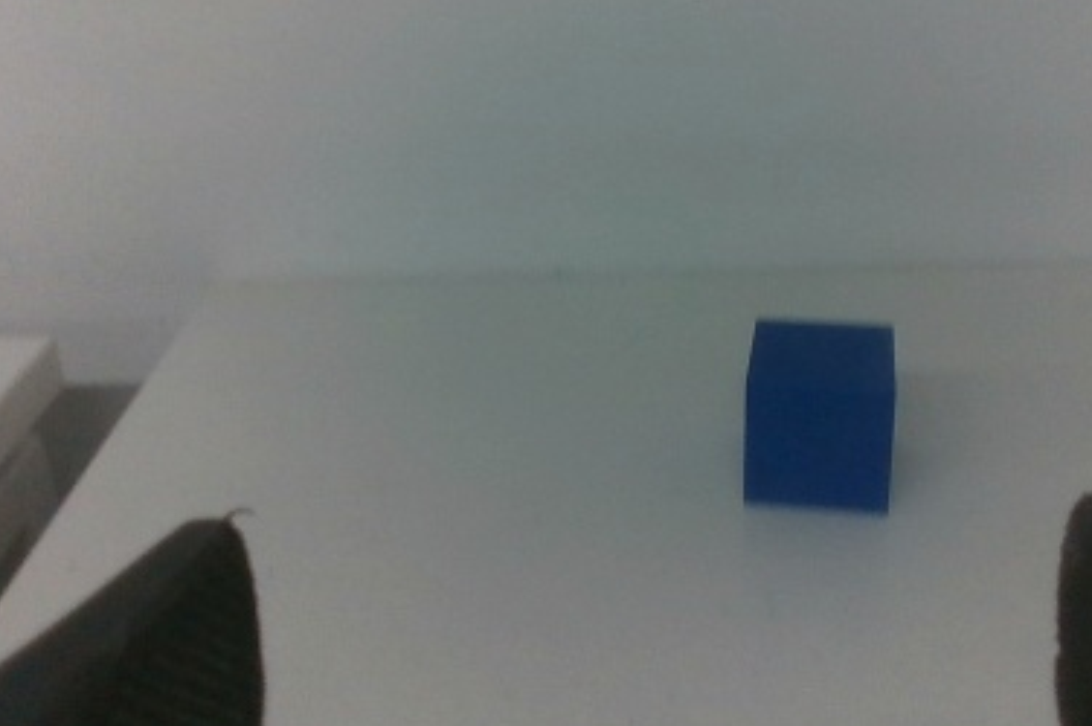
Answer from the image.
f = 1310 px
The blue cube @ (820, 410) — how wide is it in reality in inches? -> 2.0
